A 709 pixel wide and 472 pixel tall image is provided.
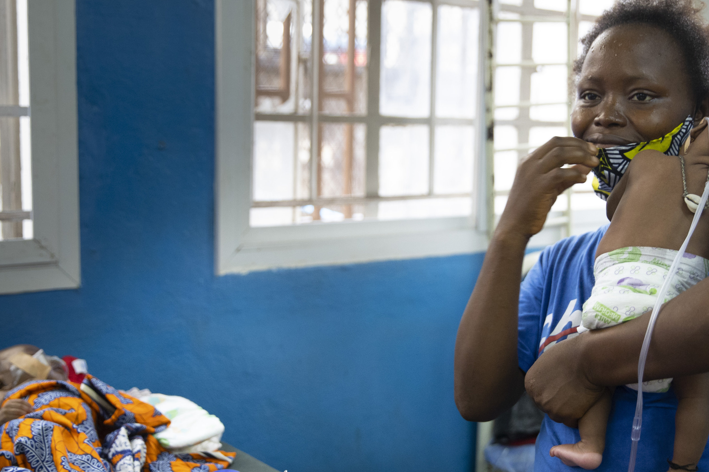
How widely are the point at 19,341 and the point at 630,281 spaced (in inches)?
65.7

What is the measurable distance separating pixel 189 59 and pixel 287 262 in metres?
0.70

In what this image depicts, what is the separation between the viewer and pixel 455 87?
309 cm

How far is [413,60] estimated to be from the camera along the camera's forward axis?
2.96m

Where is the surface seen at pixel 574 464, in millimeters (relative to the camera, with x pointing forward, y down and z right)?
(1075, 315, 304)

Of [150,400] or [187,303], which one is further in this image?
[187,303]

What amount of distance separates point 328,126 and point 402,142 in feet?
1.07

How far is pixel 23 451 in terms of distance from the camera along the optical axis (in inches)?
58.8

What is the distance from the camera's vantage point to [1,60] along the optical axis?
7.26ft

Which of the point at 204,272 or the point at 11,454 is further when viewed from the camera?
the point at 204,272

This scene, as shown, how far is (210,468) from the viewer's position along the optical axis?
1768mm

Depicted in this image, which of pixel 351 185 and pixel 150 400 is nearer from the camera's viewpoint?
pixel 150 400

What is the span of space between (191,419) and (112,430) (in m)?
0.19

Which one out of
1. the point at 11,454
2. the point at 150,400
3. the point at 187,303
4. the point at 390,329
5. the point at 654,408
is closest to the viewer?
the point at 654,408

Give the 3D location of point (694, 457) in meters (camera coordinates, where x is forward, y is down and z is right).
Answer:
(1.00, 0.29, 0.44)

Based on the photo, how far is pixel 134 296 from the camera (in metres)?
2.36

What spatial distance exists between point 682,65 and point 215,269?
1.62 meters

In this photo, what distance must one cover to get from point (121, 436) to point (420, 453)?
1.58 metres

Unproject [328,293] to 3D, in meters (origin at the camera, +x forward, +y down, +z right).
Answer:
(2.74, 0.20, -0.08)

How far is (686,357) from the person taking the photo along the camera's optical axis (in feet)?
3.10

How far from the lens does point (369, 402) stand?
290 centimetres

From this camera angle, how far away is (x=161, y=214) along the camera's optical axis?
2.38m

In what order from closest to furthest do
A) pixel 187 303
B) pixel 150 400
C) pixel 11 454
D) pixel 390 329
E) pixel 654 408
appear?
1. pixel 654 408
2. pixel 11 454
3. pixel 150 400
4. pixel 187 303
5. pixel 390 329
